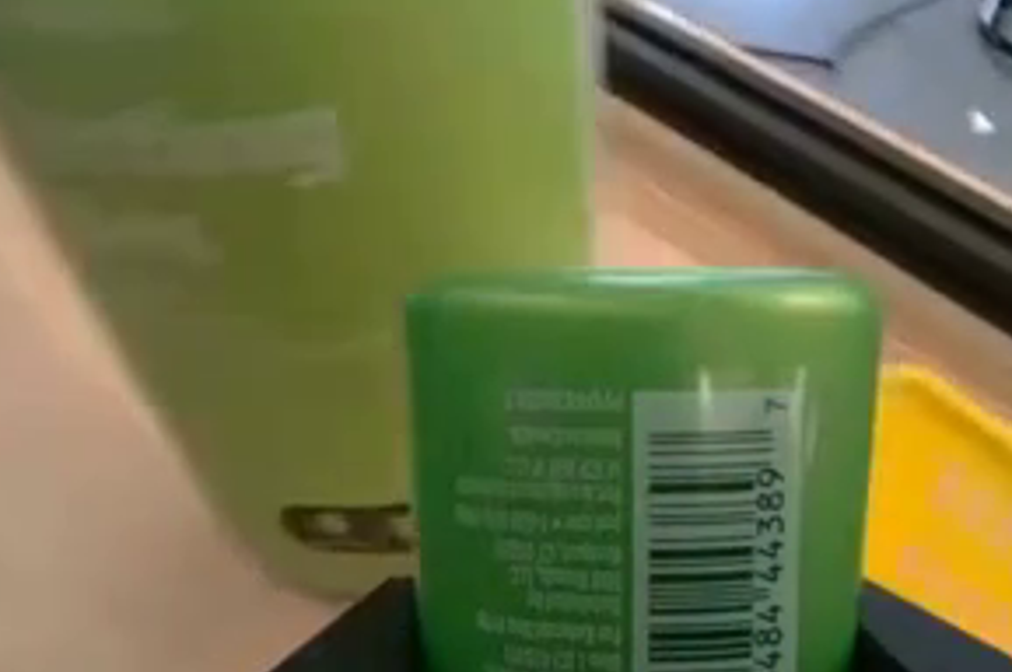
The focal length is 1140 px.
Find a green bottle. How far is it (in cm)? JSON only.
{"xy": [639, 400], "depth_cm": 7.8}
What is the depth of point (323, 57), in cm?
14.4
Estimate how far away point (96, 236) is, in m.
0.177
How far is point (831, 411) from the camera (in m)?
0.082
